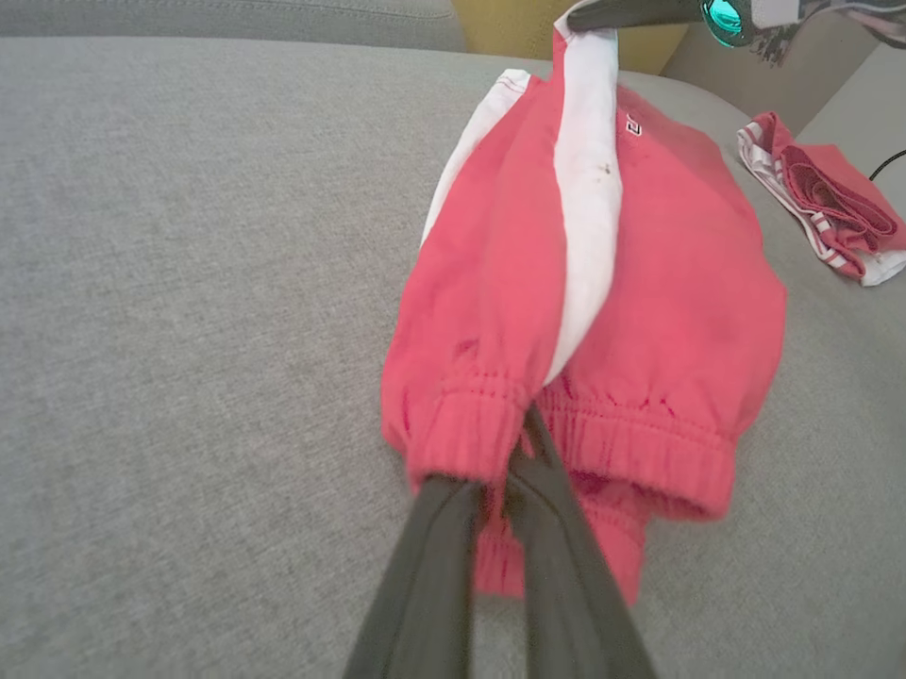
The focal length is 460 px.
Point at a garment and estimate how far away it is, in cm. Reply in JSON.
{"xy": [864, 241], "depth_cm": 35.6}
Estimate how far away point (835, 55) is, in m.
0.618
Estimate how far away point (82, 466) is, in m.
0.114
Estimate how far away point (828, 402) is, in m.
0.259
